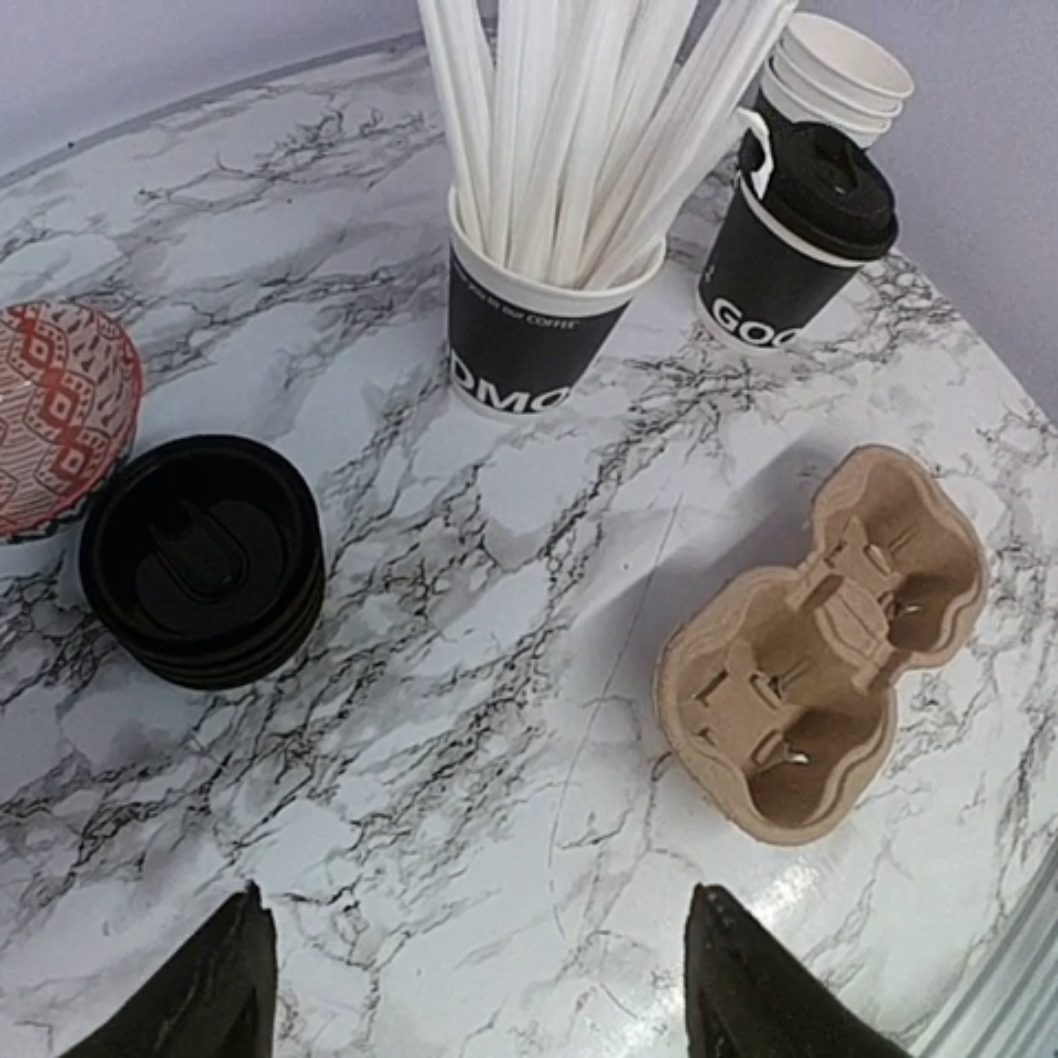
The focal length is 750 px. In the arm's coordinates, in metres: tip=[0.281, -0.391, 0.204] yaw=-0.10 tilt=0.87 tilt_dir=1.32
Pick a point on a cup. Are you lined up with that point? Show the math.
Cup: pixel (794, 243)
Going straight down, the gripper lands at: (395, 885)
Error right in the picture ≈ 0.171 m
Error up in the picture ≈ 0.267 m
Picture right, in the arm's axes = (cos(yaw), sin(yaw)) = (cos(-0.10), sin(-0.10)) = (0.995, -0.100)
Picture up, in the arm's axes = (-sin(yaw), cos(yaw)) = (0.100, 0.995)
Move = error right * picture right + error up * picture up = 0.171 * (0.995, -0.100) + 0.267 * (0.100, 0.995) = (0.197, 0.249) m
Target = tip + move = (0.281, -0.391) + (0.197, 0.249) = (0.478, -0.142) m
Length of the move = sqrt(0.197^2 + 0.249^2) = 0.318 m
Lined up (within 0.02 m)? 0.318 >= 0.02, so no
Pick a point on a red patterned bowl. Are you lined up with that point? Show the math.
Red patterned bowl: pixel (14, 424)
Going straight down, the gripper lands at: (395, 885)
Error right in the picture ≈ -0.191 m
Error up in the picture ≈ 0.190 m
Picture right, in the arm's axes = (cos(yaw), sin(yaw)) = (cos(-0.10), sin(-0.10)) = (0.995, -0.100)
Picture up, in the arm's axes = (-sin(yaw), cos(yaw)) = (0.100, 0.995)
Move = error right * picture right + error up * picture up = -0.191 * (0.995, -0.100) + 0.190 * (0.100, 0.995) = (-0.171, 0.208) m
Target = tip + move = (0.281, -0.391) + (-0.171, 0.208) = (0.110, -0.183) m
Length of the move = sqrt((-0.171)^2 + 0.208^2) = 0.269 m
Lined up (within 0.02 m)? 0.269 >= 0.02, so no
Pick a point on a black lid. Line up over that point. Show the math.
Black lid: pixel (827, 192)
Going straight down, the gripper lands at: (395, 885)
Error right in the picture ≈ 0.182 m
Error up in the picture ≈ 0.283 m
Picture right, in the arm's axes = (cos(yaw), sin(yaw)) = (cos(-0.10), sin(-0.10)) = (0.995, -0.100)
Picture up, in the arm's axes = (-sin(yaw), cos(yaw)) = (0.100, 0.995)
Move = error right * picture right + error up * picture up = 0.182 * (0.995, -0.100) + 0.283 * (0.100, 0.995) = (0.209, 0.263) m
Target = tip + move = (0.281, -0.391) + (0.209, 0.263) = (0.490, -0.128) m
Length of the move = sqrt(0.209^2 + 0.263^2) = 0.336 m
Lined up before the move (within 0.02 m)? 0.336 >= 0.02, so no
